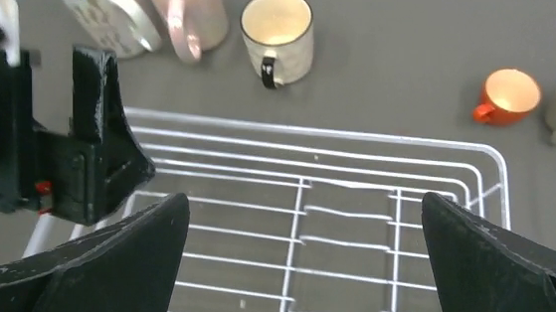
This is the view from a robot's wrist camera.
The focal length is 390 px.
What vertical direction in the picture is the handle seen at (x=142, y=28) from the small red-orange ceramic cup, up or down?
Up
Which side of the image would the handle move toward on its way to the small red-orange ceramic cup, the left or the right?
Right
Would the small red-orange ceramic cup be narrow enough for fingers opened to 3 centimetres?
No
